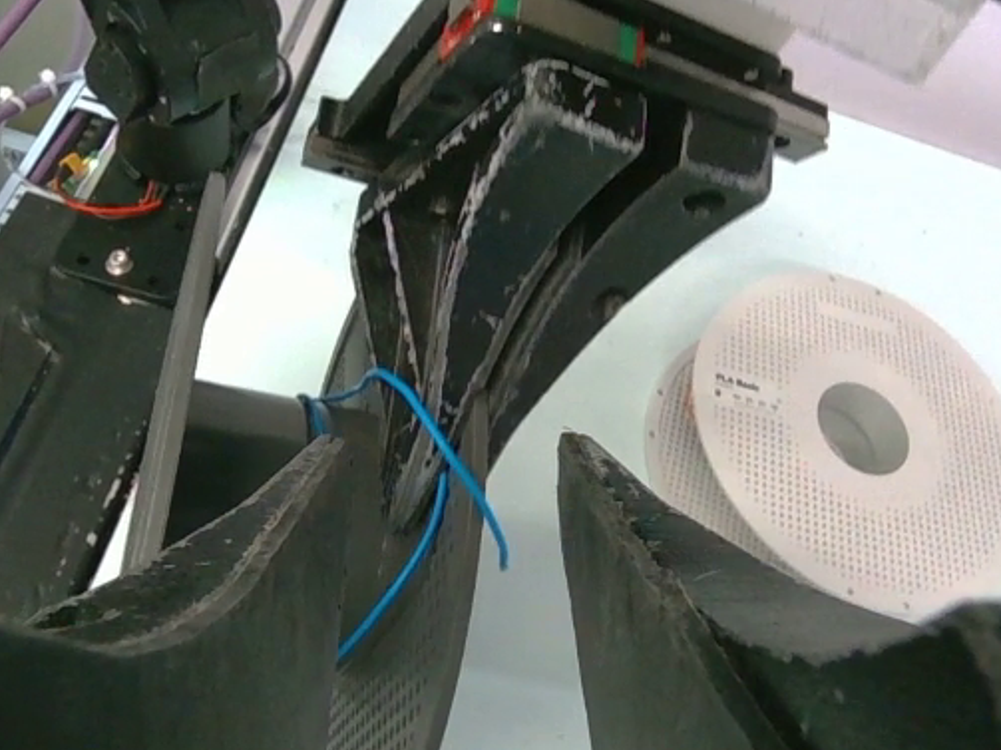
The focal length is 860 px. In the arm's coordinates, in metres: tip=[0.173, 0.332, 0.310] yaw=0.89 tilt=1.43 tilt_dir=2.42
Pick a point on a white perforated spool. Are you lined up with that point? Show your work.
White perforated spool: pixel (904, 534)
Spot straight below the gripper: (395, 553)
Offset right in the image: about 0.289 m
Offset up in the image: about 0.082 m
Image right, in the arm's axes = (cos(yaw), sin(yaw)) = (cos(0.89), sin(0.89)) = (0.629, 0.777)
Image up, in the arm's axes = (-sin(yaw), cos(yaw)) = (-0.777, 0.629)
Move = offset right * image right + offset up * image up = 0.289 * (0.629, 0.777) + 0.082 * (-0.777, 0.629) = (0.118, 0.276) m
New position = tip + move = (0.173, 0.332) + (0.118, 0.276) = (0.291, 0.608) m
Distance to move = sqrt(0.118^2 + 0.276^2) = 0.300 m
Lined up (within 0.02 m)? 0.300 >= 0.02, so no
